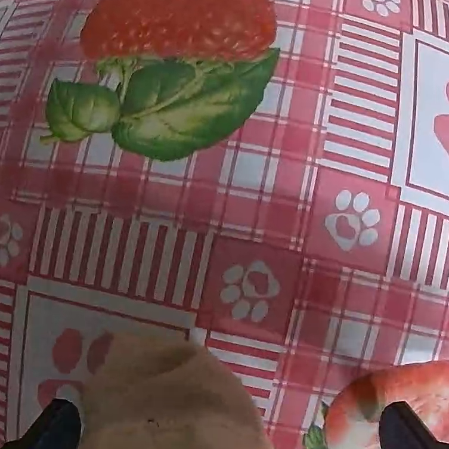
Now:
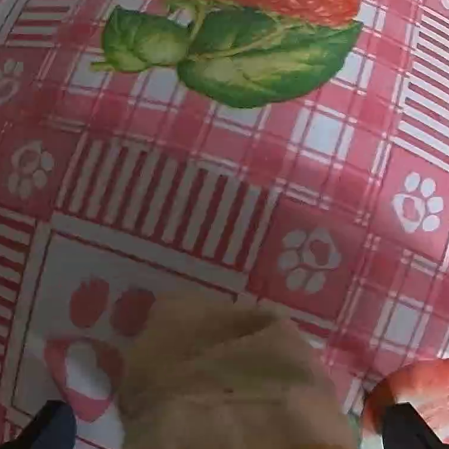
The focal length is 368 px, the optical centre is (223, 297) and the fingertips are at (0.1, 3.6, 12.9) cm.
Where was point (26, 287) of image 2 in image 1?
[15, 342]
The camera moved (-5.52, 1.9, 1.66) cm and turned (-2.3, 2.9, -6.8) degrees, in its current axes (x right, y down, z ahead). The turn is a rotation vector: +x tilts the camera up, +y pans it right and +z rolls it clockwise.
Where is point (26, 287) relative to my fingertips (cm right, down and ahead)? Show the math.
In image 1: (15, 342)
Lens distortion: too large to triangulate
Depth by eye ~ 11.3 cm
Right of the camera ~ -6.7 cm
Down from the camera ~ -0.4 cm
From the fingertips = (right, down, depth) - fingertips = (-6.7, -0.4, 11.3) - (0.1, 3.6, 12.9) = (-6.8, -4.0, -1.6) cm
Would closing now pinch that exact spot? no
